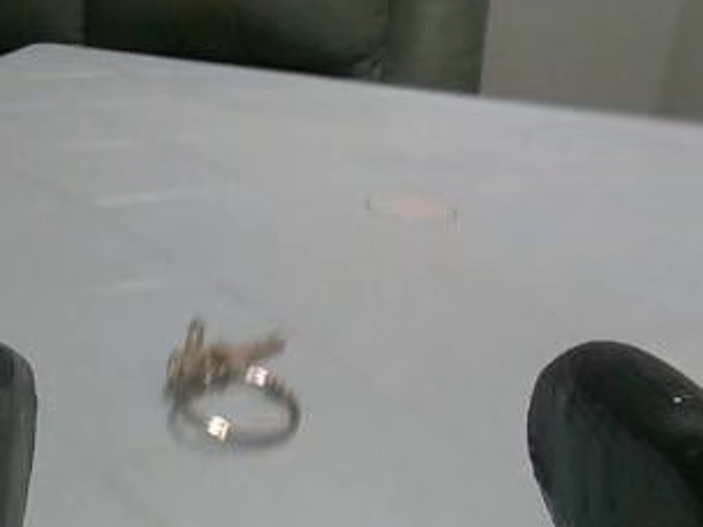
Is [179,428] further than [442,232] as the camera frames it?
No

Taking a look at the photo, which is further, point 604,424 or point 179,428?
point 179,428

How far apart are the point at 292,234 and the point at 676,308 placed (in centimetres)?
17.8

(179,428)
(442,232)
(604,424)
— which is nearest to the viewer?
(604,424)

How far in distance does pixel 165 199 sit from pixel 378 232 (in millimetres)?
114

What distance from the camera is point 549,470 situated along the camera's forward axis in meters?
0.107

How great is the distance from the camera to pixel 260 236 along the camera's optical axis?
0.464m

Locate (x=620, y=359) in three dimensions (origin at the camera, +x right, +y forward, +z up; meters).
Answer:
(0.026, 0.099, -0.010)

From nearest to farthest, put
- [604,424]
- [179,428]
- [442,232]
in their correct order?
1. [604,424]
2. [179,428]
3. [442,232]

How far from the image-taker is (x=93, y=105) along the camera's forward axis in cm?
71.3

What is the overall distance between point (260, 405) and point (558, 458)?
0.212 metres

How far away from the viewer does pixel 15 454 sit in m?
0.091

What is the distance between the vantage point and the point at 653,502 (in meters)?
0.082

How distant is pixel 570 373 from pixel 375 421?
0.688ft

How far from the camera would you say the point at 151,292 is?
0.383 metres

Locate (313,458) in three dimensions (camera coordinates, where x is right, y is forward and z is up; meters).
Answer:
(-0.012, 0.283, -0.059)

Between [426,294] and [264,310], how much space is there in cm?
7.8

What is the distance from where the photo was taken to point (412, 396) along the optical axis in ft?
1.076

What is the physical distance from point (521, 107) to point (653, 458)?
788 mm

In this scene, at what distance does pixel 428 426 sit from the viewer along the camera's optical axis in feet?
1.016

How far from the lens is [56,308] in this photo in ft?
1.171

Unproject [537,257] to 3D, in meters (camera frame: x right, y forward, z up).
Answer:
(0.090, 0.488, 0.002)
